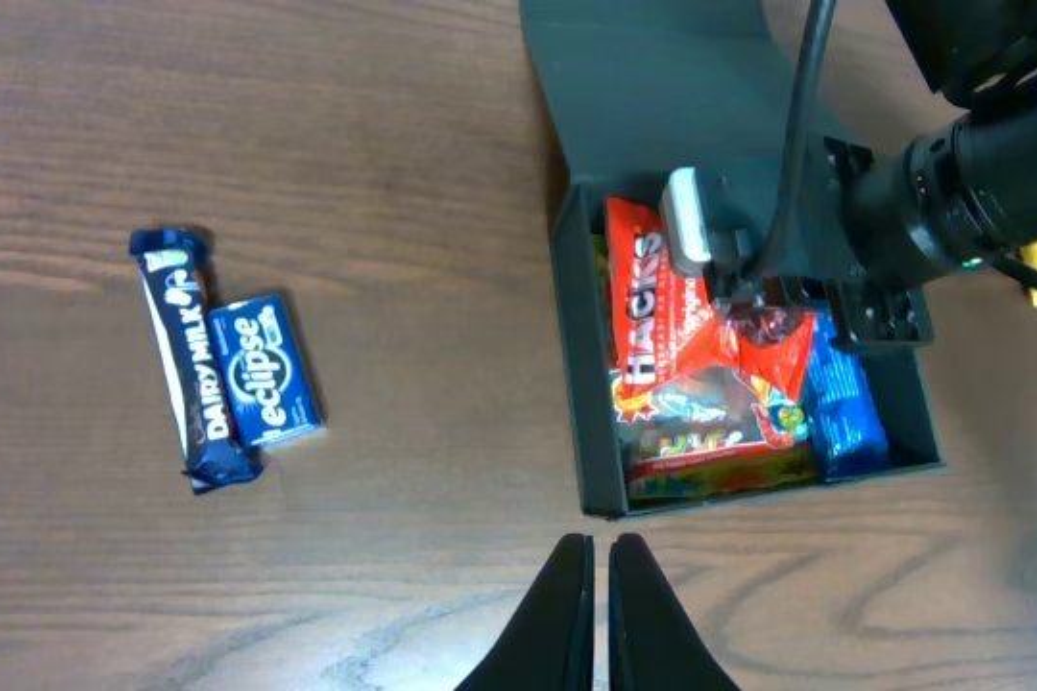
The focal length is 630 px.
What length does the blue packet at (847,430) have?
Answer:
approximately 95 mm
What's the minimum gripper opening that fits around the blue packet at (847,430)?
Answer:
approximately 38 mm
